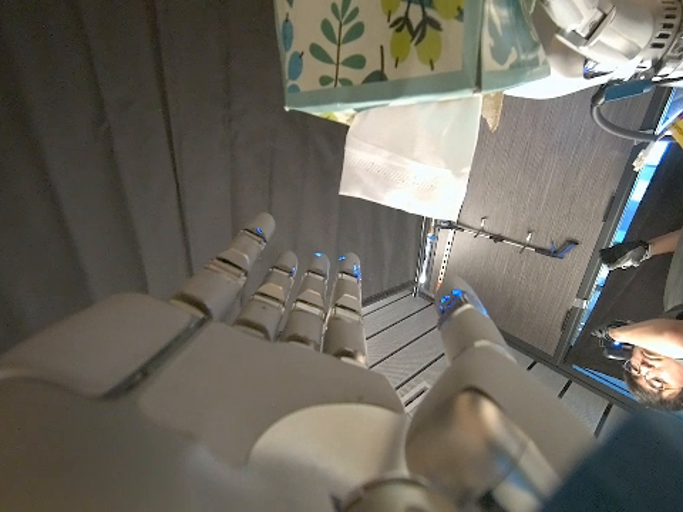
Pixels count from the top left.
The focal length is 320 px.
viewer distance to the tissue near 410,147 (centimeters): 14
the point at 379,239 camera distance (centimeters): 101
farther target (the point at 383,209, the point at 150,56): point at 383,209
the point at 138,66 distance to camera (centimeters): 52
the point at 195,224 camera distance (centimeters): 64
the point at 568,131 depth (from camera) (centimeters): 164
